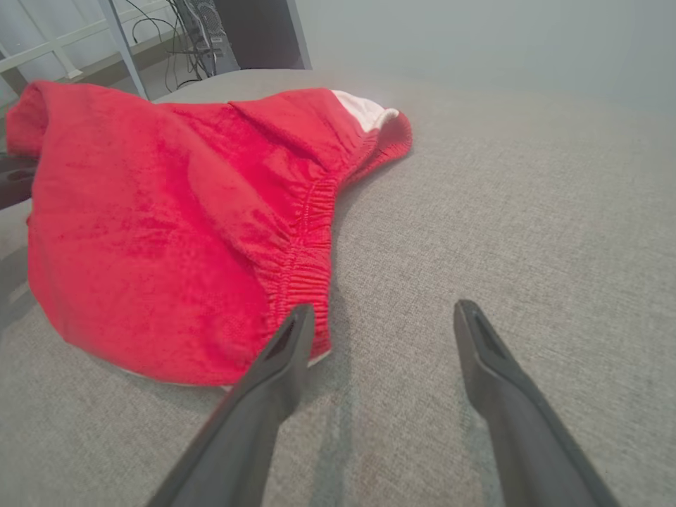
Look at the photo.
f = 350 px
Input: As seen in the photo, which lies farther from the camera: the surface at <178, 318> or the surface at <416, 451>?
Output: The surface at <178, 318>
Input: Quick one: depth of the waistband at <309, 232>?
Output: 178 millimeters
Input: Depth reading at the surface at <196, 232>?
Output: 173 millimeters
Input: I'm wondering how far the surface at <196, 232> is from the waistband at <309, 232>.
Output: 53 millimeters
